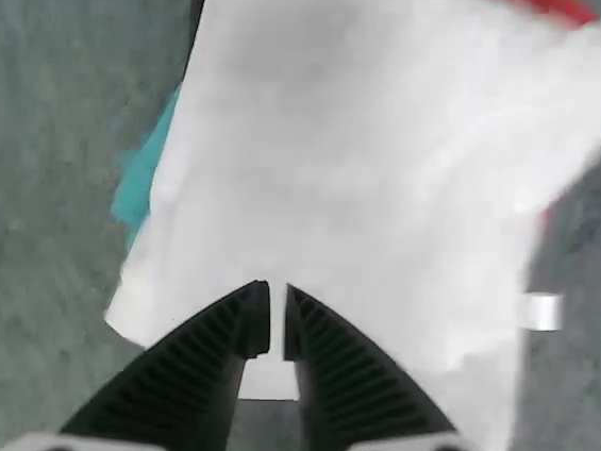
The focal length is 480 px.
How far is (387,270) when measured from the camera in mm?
196

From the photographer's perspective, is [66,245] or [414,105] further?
[66,245]

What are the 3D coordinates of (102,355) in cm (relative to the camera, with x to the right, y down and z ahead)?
(-10.9, 7.2, 26.7)

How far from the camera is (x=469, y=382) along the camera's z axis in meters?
0.19

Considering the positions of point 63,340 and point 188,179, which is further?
point 63,340

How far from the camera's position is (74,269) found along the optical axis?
0.26m

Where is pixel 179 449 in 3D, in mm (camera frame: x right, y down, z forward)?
(-20, 36, 78)

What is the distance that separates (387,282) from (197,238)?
0.08 meters

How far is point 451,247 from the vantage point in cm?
19.1

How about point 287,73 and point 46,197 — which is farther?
point 46,197

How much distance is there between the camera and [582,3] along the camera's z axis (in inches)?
8.60

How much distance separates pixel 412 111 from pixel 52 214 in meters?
0.19

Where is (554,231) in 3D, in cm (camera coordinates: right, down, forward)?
(12.6, 0.3, 23.9)

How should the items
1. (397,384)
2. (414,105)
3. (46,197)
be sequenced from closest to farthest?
(397,384)
(414,105)
(46,197)

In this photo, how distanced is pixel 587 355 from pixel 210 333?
0.22 meters

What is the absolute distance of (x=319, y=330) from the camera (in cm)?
11.2

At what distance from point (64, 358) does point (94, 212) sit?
0.09 metres

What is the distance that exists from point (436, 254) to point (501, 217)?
0.03 meters

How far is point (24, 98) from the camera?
0.806 feet

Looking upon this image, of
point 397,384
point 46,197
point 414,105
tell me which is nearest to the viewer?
point 397,384

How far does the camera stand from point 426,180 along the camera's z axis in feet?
0.62

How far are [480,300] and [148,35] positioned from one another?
19.7 cm

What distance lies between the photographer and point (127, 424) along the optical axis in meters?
0.08
